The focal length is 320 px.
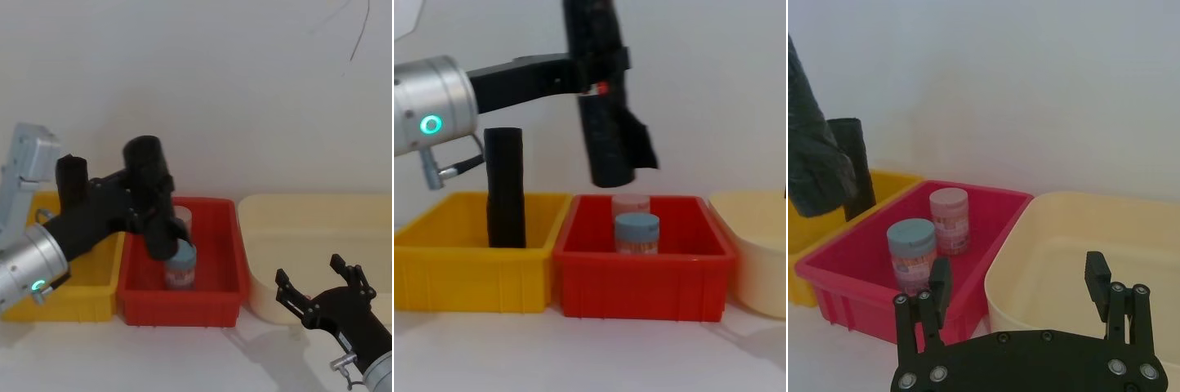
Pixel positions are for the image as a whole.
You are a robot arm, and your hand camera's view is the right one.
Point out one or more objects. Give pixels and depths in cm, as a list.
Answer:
- garbage bag [790, 139]: 22.4 cm

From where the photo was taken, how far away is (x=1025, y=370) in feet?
0.336

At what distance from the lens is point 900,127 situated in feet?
1.823

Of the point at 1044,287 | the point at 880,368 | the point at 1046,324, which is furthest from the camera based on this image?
the point at 1044,287

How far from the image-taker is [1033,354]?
0.107 meters

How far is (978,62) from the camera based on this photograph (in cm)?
45.7

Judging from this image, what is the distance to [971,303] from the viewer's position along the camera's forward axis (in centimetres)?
27.9

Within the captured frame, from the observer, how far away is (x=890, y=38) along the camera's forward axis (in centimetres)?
49.8

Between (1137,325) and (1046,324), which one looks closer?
(1137,325)

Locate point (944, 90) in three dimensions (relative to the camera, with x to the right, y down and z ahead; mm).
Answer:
(-60, -161, 496)

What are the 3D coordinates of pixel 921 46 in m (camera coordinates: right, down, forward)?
(-0.092, -0.223, 0.482)

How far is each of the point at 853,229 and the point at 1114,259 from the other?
1.040 feet

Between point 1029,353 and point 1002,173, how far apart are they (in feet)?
1.352

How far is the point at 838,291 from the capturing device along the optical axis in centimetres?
28.9

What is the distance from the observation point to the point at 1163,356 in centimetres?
27.3

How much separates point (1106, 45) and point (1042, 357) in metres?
0.382

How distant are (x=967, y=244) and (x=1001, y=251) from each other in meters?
0.132

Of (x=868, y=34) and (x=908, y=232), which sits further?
(x=868, y=34)
